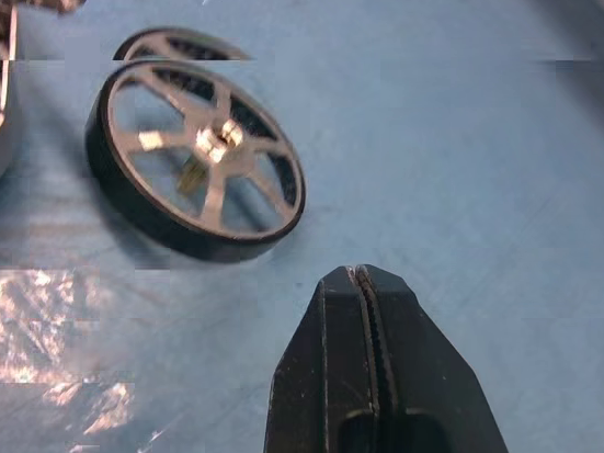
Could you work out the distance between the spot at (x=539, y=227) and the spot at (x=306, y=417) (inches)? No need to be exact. Approximately 11 in.
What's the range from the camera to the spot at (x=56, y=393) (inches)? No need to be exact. Approximately 5 in.
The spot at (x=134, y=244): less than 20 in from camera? Yes.
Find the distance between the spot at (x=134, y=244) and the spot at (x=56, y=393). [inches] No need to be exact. Approximately 2 in.
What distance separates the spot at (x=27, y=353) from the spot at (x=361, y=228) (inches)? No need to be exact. Approximately 6 in.
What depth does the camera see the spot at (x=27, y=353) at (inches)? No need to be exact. Approximately 5 in.
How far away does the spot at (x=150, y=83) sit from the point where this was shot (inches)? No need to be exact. Approximately 7 in.
